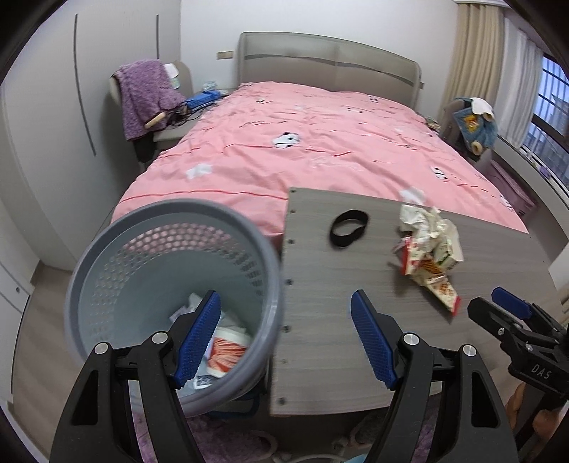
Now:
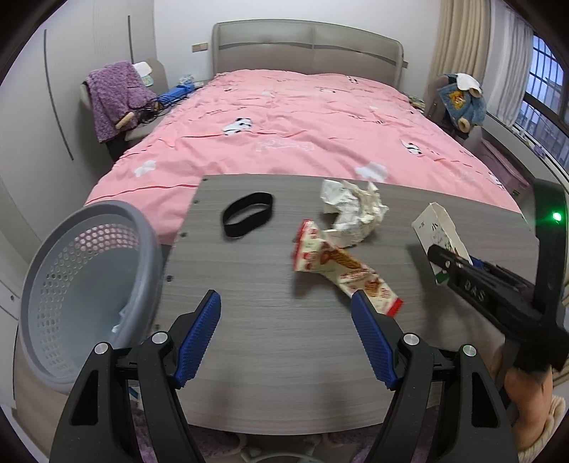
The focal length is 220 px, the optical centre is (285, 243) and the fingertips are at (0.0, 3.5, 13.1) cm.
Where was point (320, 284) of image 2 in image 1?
[411, 285]
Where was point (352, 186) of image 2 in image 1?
[422, 210]
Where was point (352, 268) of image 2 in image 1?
[434, 273]
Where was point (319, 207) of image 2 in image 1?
[396, 226]
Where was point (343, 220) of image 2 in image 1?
[420, 235]
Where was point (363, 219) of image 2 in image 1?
[432, 235]
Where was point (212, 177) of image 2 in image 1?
[299, 190]
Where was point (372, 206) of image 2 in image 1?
[436, 225]
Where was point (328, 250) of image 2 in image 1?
[424, 259]
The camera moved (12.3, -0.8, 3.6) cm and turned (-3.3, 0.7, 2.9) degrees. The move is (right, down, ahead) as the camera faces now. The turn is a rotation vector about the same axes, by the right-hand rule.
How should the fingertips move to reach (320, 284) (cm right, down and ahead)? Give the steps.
In image 1: (411, 285)
Lens distortion: too large to triangulate
Estimated depth: about 20.9 cm
Right of the camera = (x - centre x) * depth / focal length = (320 - 285) * 20.9 / 220 = 3.3 cm
Down from the camera = (y - centre y) * depth / focal length = (284 - 243) * 20.9 / 220 = 3.9 cm
Offset = (right, down, depth) - fingertips = (3.3, 3.9, 20.9) - (0.0, 3.5, 13.1) = (3.3, 0.4, 7.8) cm
Between the fingers? no
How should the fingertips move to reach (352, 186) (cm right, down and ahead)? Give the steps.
In image 1: (422, 210)
Lens distortion: too large to triangulate
Estimated depth: about 24.3 cm
Right of the camera: about 7.8 cm
Down from the camera: about -6.7 cm
Offset = (right, down, depth) - fingertips = (7.8, -6.7, 24.3) - (0.0, 3.5, 13.1) = (7.8, -10.2, 11.2) cm
Between the fingers? no
